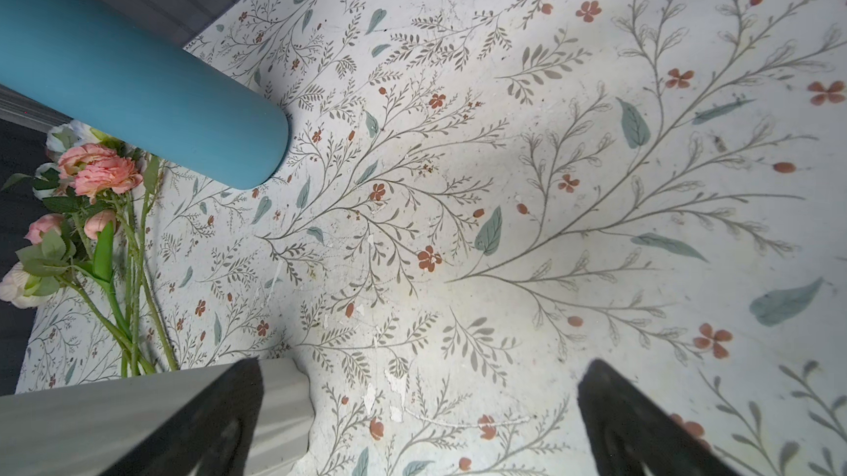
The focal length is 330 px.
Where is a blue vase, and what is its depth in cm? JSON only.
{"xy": [55, 46], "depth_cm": 21.0}
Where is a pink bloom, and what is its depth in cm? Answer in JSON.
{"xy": [107, 174], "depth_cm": 47.4}
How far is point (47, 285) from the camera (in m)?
0.507
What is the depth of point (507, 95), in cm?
25.5
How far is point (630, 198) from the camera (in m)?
0.197
